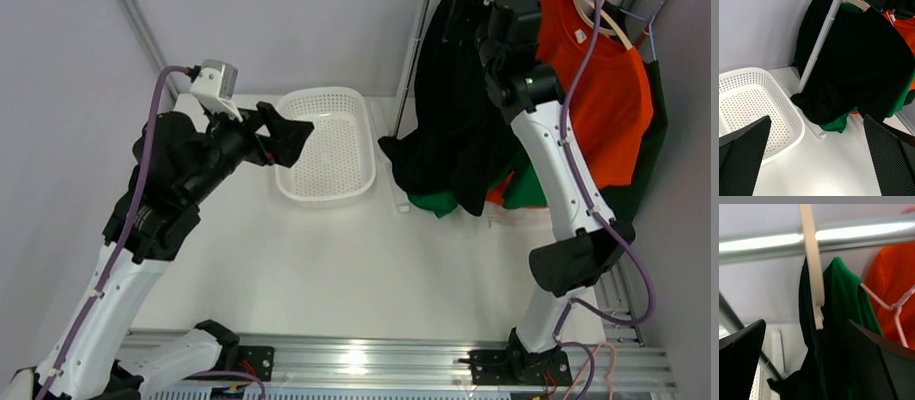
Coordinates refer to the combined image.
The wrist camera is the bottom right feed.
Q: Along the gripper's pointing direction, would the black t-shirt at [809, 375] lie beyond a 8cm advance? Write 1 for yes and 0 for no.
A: 0
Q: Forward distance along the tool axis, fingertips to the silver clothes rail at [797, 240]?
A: 0.016m
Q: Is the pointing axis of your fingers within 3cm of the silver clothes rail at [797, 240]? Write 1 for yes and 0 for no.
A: 0
